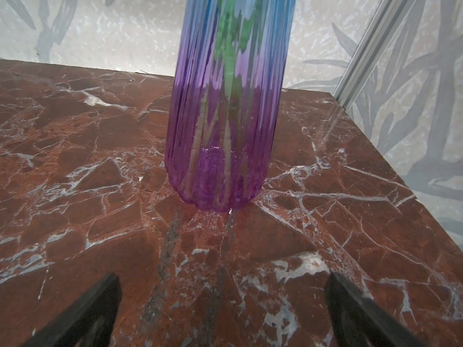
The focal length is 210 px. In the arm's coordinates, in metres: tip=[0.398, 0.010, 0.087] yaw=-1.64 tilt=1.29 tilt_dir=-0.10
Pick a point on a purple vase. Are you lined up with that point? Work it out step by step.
Purple vase: at (239, 10)
Going straight down, the gripper lands at: (206, 326)
Offset right in the picture ≈ 0.002 m
Offset up in the picture ≈ 0.099 m
Picture right, in the arm's axes = (cos(yaw), sin(yaw)) = (cos(-1.64), sin(-1.64)) = (-0.069, -0.998)
Picture up, in the arm's axes = (-sin(yaw), cos(yaw)) = (0.998, -0.069)
Move = offset right * picture right + offset up * picture up = 0.002 * (-0.069, -0.998) + 0.099 * (0.998, -0.069) = (0.099, -0.009) m
New position = tip + move = (0.398, 0.010) + (0.099, -0.009) = (0.497, 0.001) m
Length of the move = sqrt(0.099^2 + (-0.009)^2) = 0.099 m
Lined up (within 0.02 m)? 0.099 >= 0.02, so no
